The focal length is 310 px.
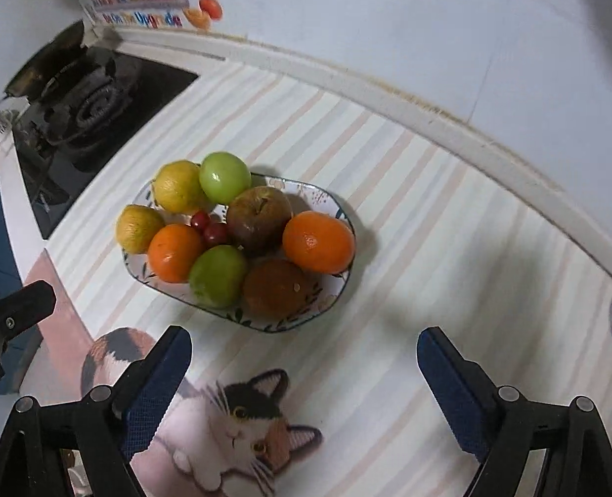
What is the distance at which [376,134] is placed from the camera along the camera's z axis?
0.371m

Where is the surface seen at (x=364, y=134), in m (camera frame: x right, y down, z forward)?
(0.075, -0.147, 0.373)

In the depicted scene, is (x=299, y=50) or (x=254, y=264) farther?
(x=299, y=50)

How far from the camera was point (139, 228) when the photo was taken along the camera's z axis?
0.293 m

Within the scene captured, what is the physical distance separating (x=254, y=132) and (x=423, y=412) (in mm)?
395

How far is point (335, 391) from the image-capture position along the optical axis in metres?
0.269

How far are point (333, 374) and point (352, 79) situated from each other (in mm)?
358

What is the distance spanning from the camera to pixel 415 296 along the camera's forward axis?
0.962ft

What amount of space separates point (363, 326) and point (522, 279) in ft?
0.631

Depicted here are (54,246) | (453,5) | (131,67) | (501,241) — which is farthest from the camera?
(131,67)

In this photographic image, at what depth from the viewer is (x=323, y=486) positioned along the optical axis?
0.762ft

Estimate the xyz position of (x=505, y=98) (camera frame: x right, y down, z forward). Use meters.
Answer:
(0.209, -0.156, 0.240)

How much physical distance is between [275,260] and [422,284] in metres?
0.151

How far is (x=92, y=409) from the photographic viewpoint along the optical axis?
0.062m

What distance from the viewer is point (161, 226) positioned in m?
0.311

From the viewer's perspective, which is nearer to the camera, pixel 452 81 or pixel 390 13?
pixel 390 13

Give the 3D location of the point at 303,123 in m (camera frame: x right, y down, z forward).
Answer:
(-0.003, -0.169, 0.391)

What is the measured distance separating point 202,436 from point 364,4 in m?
0.494

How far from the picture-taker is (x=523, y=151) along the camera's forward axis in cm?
27.6

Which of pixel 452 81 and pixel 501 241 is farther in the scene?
pixel 501 241

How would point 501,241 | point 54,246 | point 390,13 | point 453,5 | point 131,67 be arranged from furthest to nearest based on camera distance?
point 131,67, point 54,246, point 501,241, point 390,13, point 453,5

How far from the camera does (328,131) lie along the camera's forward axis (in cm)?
38.1

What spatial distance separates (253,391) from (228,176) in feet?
0.707
